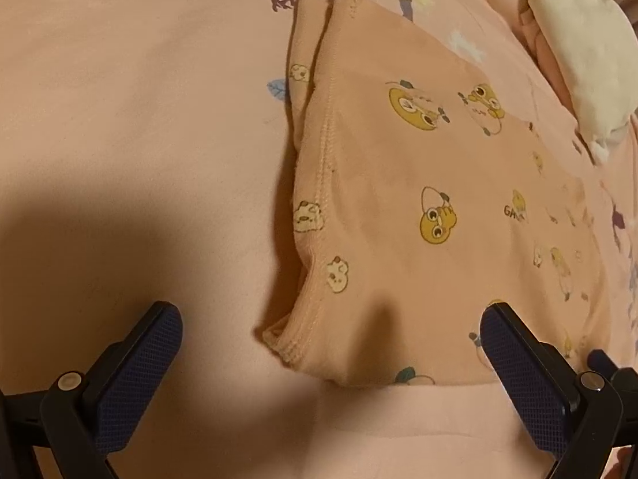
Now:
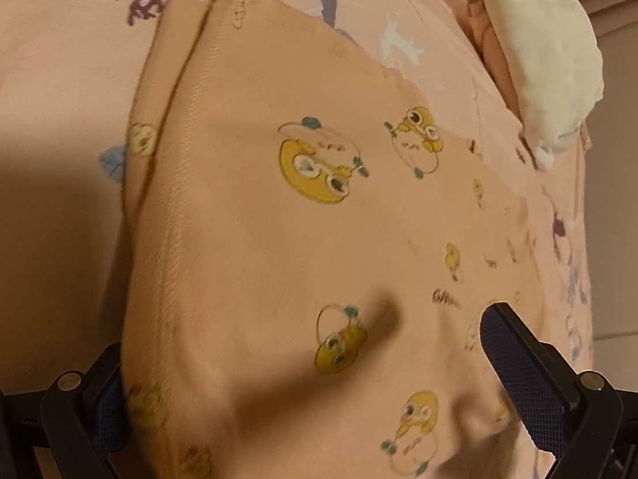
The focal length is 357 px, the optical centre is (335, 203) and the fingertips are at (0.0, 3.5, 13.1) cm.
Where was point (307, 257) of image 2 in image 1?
[413, 155]
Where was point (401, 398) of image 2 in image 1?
[483, 296]
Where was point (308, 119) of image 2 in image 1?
[404, 82]
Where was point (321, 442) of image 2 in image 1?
[423, 305]
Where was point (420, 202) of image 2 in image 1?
[489, 152]
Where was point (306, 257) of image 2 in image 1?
[412, 155]
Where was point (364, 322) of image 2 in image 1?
[454, 207]
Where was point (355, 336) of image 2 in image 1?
[448, 216]
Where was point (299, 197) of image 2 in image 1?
[404, 121]
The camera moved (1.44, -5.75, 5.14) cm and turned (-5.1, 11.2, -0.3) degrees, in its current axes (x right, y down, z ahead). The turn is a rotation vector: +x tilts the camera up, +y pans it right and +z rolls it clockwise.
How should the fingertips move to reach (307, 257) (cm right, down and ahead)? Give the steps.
Same point in image 1: (413, 155)
Lens distortion: small
Corrected for the turn = (413, 155) rotated by (5.1, -11.2, 0.3) degrees = (343, 124)
Parallax in y = 124 - 257 = -133 px
Pixels from centre = 124 - 203 = -79 px
Depth = (focal length * move down - pixels from centre * move ahead) / parallax = (357 * (-5.75) - (-79) * 5.14) / (-133) = (-2052.75 - (-406.06)) / (-133) = -1646.69 / (-133) = 12.4 cm
Right of the camera = (x - centre x) * depth / focal length = (307 - 335) * 12.4 / 357 = -1.0 cm
Down from the camera = (y - centre y) * depth / focal length = (257 - 203) * 12.4 / 357 = 1.9 cm
Offset = (right, down, depth) - fingertips = (-1.0, 1.9, 12.4) - (0.0, 3.5, 13.1) = (-1.0, -1.6, -0.7) cm
Between the fingers? maybe
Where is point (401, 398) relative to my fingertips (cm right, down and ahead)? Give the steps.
Same point in image 1: (483, 296)
Lens distortion: too large to triangulate
Depth ≈ 15.2 cm
Right of the camera ≈ 3.2 cm
Down from the camera ≈ 9.4 cm
Offset = (right, down, depth) - fingertips = (3.2, 9.4, 15.2) - (0.0, 3.5, 13.1) = (3.2, 5.9, 2.1) cm
Between the fingers? no
